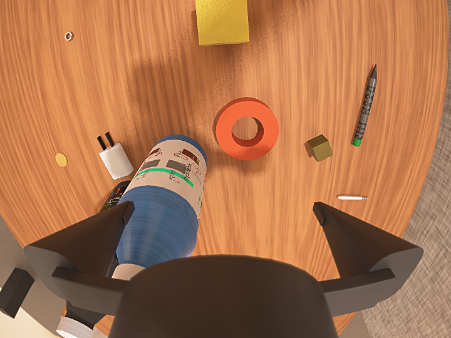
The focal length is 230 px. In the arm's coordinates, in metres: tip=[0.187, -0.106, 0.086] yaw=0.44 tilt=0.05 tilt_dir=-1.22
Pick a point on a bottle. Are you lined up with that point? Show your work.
Bottle: at (163, 206)
Going straight down, the gripper lands at: (224, 133)
Gap right in the image ≈ -0.039 m
Gap up in the image ≈ -0.012 m
Image right, in the arm's axes = (cos(yaw), sin(yaw)) = (cos(0.44), sin(0.44)) = (0.905, 0.426)
Image up, in the arm's axes = (-sin(yaw), cos(yaw)) = (-0.426, 0.905)
Move = gap right * image right + gap up * image up = -0.039 * (0.905, 0.426) + (-0.012) * (-0.426, 0.905) = (-0.030, -0.027) m
Target = tip + move = (0.187, -0.106) + (-0.030, -0.027) = (0.157, -0.133) m
Length of the move = sqrt((-0.030)^2 + (-0.027)^2) = 0.040 m
Lined up (within 0.02 m)? 0.040 >= 0.02, so no
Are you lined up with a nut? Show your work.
Nut: at (67, 35)
Going straight down, the gripper lands at: (224, 133)
Gap right in the image ≈ -0.172 m
Gap up in the image ≈ 0.118 m
Image right, in the arm's axes = (cos(yaw), sin(yaw)) = (cos(0.44), sin(0.44)) = (0.905, 0.426)
Image up, in the arm's axes = (-sin(yaw), cos(yaw)) = (-0.426, 0.905)
Move = gap right * image right + gap up * image up = -0.172 * (0.905, 0.426) + 0.118 * (-0.426, 0.905) = (-0.206, 0.034) m
Target = tip + move = (0.187, -0.106) + (-0.206, 0.034) = (-0.019, -0.072) m
Length of the move = sqrt((-0.206)^2 + 0.034^2) = 0.209 m
Lined up (within 0.02 m)? 0.209 >= 0.02, so no
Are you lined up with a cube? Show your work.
Cube: at (222, 22)
Going straight down, the gripper lands at: (224, 133)
Gap right in the image ≈ -0.002 m
Gap up in the image ≈ 0.104 m
Image right, in the arm's axes = (cos(yaw), sin(yaw)) = (cos(0.44), sin(0.44)) = (0.905, 0.426)
Image up, in the arm's axes = (-sin(yaw), cos(yaw)) = (-0.426, 0.905)
Move = gap right * image right + gap up * image up = -0.002 * (0.905, 0.426) + 0.104 * (-0.426, 0.905) = (-0.046, 0.093) m
Target = tip + move = (0.187, -0.106) + (-0.046, 0.093) = (0.141, -0.013) m
Length of the move = sqrt((-0.046)^2 + 0.093^2) = 0.104 m
Lined up (within 0.02 m)? 0.104 >= 0.02, so no
